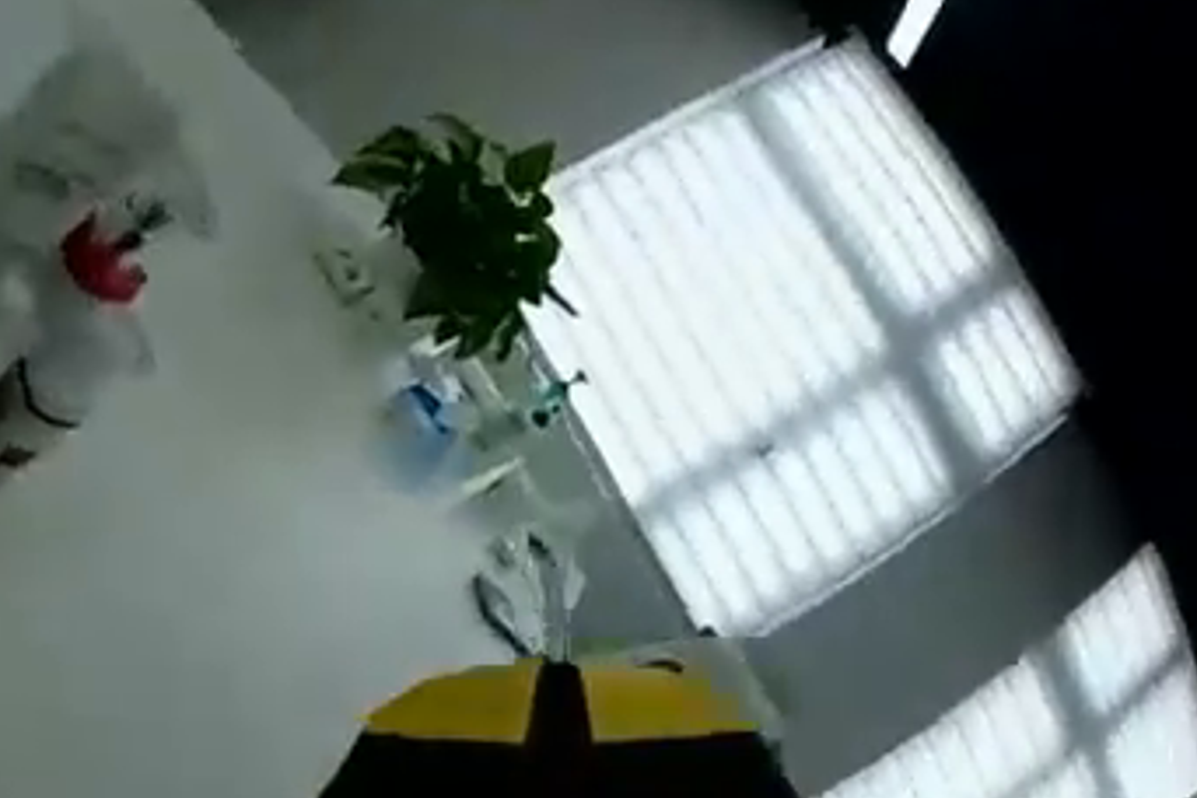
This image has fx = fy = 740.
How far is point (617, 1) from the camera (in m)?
2.715
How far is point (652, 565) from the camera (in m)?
2.326
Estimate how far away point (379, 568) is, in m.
0.659
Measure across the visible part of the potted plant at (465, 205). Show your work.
Actual span: about 32.8 cm
Edge pixels: (426, 130), (521, 313)
Span in pixels = sqrt((521 - 426)^2 + (313 - 130)^2) = 206 px
